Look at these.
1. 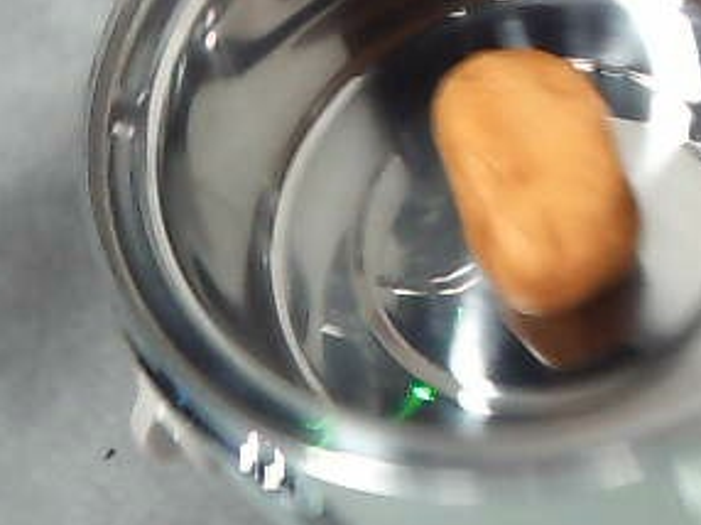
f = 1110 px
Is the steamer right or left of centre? right
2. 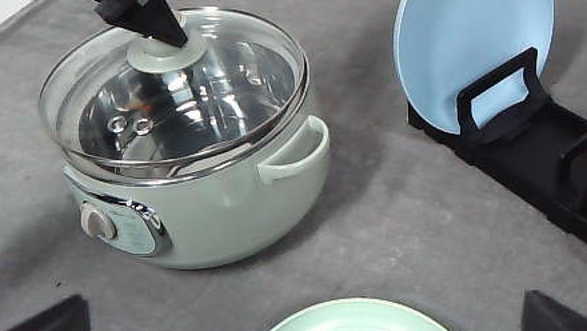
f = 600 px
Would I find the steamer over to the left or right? left
